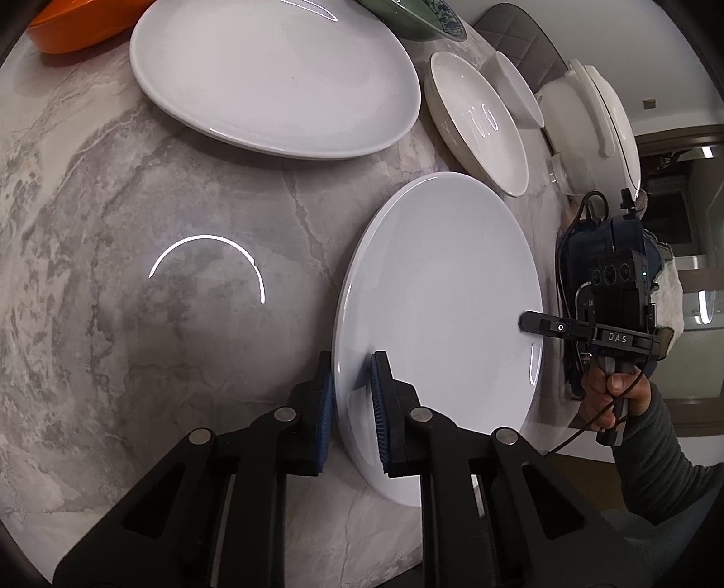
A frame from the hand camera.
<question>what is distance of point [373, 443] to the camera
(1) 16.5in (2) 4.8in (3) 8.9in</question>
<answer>(2) 4.8in</answer>
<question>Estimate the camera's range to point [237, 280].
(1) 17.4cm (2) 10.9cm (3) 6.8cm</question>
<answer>(2) 10.9cm</answer>
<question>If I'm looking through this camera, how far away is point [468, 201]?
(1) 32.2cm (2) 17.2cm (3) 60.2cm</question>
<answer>(2) 17.2cm</answer>
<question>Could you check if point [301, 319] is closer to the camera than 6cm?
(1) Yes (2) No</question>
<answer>(2) No</answer>
